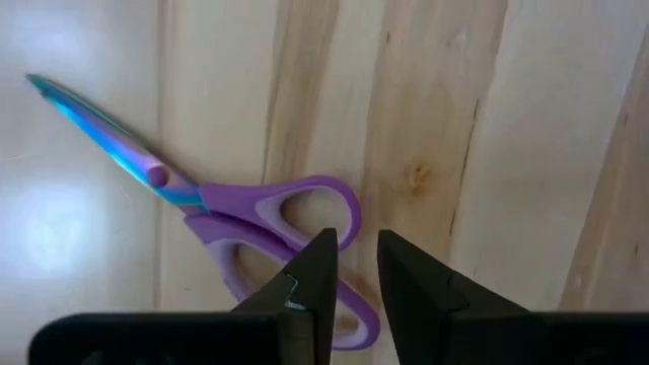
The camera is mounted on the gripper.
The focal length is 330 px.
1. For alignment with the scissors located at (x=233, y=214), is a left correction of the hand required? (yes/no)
Yes
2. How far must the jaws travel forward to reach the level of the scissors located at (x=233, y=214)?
3.1 cm
